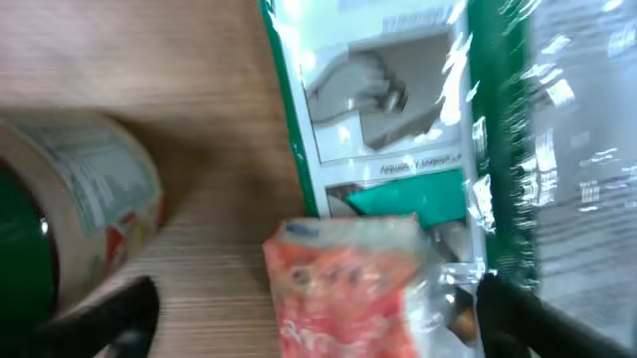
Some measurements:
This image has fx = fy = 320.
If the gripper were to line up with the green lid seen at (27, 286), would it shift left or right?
Left

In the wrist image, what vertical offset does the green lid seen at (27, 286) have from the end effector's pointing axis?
2.0 centimeters up

